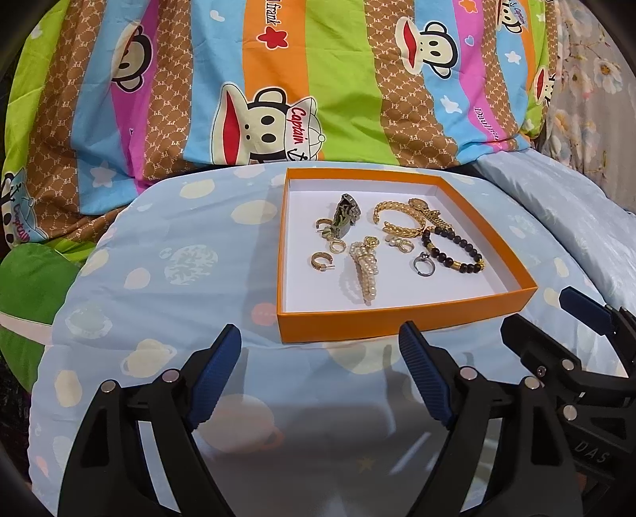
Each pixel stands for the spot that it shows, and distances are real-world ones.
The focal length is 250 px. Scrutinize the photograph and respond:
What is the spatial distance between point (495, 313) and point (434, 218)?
0.138m

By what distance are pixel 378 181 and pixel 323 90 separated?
0.858 ft

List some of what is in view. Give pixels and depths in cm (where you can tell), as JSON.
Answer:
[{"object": "dark bead bracelet", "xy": [453, 251]}, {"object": "striped cartoon-monkey quilt", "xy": [278, 80], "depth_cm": 37.4}, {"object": "gold bangle", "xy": [400, 223]}, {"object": "silver watch", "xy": [345, 217], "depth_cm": 23.5}, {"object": "orange box lid", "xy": [398, 322]}, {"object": "silver ring", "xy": [423, 265]}]

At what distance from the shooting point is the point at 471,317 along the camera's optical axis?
0.148 m

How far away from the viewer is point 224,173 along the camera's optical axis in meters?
0.331

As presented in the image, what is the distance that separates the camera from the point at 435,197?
298 millimetres

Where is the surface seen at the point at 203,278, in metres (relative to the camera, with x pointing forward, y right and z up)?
(0.182, -0.092, -0.016)

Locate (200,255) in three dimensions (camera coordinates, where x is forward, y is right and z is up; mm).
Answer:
(202, -105, 3)

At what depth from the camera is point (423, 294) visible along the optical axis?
0.178 metres

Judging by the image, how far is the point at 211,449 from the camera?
0.299 feet

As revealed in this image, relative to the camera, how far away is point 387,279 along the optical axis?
0.617 ft

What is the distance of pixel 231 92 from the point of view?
34.3 centimetres

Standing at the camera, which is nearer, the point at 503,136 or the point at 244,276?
the point at 244,276

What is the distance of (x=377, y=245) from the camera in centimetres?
20.1

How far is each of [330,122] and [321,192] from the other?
9.06 inches

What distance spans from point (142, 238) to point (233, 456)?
231 millimetres

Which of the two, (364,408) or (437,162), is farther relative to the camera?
(437,162)

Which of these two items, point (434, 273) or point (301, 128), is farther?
point (301, 128)
